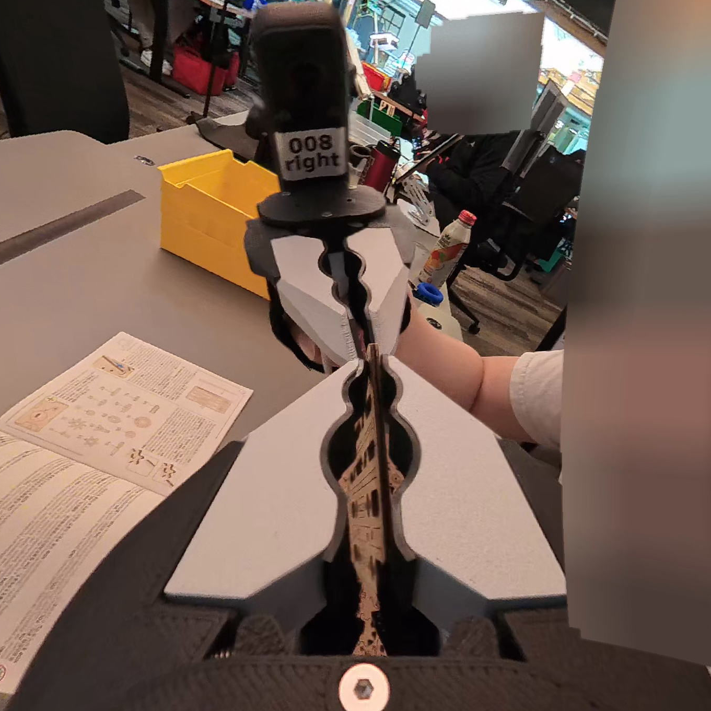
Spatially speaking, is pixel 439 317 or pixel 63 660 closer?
pixel 63 660

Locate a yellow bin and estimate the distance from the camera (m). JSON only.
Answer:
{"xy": [206, 212], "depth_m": 0.553}

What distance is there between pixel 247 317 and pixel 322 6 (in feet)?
1.250

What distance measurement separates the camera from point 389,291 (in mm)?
188

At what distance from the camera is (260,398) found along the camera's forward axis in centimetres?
44.9

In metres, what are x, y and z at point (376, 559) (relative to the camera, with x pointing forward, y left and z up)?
(0.128, -0.007, -0.066)

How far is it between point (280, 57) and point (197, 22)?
5.174m

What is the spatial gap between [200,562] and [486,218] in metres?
2.142

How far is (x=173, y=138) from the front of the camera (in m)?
1.052

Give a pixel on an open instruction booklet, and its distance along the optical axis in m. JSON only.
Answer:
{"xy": [38, 494], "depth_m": 0.266}

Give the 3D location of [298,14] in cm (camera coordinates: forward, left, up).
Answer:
(21.0, 2.5, 15.2)

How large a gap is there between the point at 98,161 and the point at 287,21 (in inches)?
25.72

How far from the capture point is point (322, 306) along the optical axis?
7.07 inches

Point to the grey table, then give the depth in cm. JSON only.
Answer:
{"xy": [11, 267], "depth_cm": 45.2}

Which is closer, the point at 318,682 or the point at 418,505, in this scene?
the point at 318,682

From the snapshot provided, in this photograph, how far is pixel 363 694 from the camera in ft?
0.158

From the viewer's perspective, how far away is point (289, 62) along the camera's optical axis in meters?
0.218

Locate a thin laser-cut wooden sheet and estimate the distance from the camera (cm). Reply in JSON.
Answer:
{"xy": [368, 484], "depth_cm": 13.7}

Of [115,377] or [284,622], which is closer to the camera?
[284,622]

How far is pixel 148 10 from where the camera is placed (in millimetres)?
3899

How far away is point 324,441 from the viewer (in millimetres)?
94
